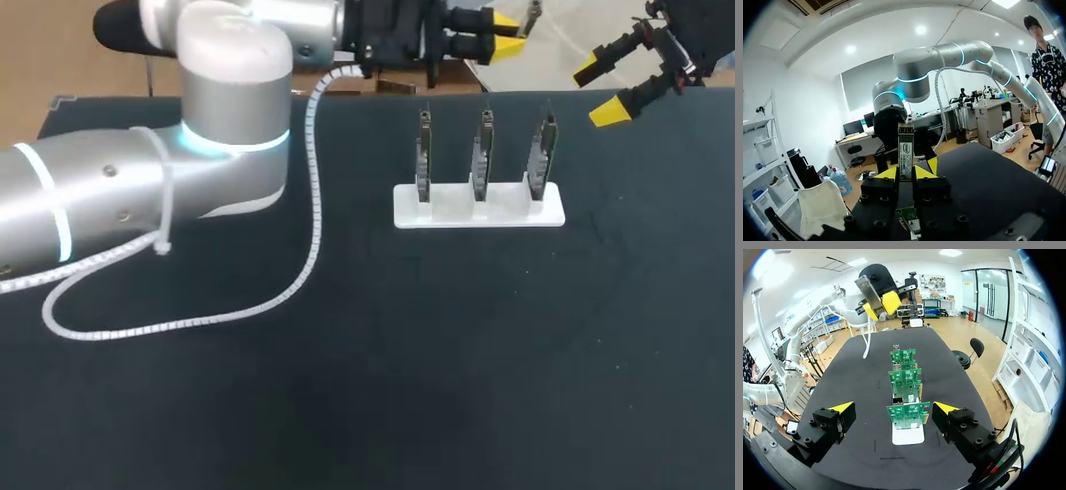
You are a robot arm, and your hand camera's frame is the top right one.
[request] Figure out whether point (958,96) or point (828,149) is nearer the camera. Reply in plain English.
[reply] Comparing point (828,149) and point (958,96), the smaller distance from the camera belongs to point (828,149).
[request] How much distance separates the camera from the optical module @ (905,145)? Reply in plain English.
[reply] The scene depth at the optical module @ (905,145) is 0.11 metres.
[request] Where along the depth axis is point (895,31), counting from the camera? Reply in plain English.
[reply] Judging by eye, point (895,31) is 1.81 metres from the camera.
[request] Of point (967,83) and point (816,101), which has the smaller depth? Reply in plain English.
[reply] In the depth comparison of point (967,83) and point (816,101), the closer one is point (816,101).
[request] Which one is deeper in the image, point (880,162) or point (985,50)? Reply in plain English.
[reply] Of point (985,50) and point (880,162), the more remote from the camera is point (985,50).
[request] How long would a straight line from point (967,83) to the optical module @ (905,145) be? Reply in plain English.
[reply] The estimated distance from the optical module @ (905,145) to point (967,83) is 3.37 metres.
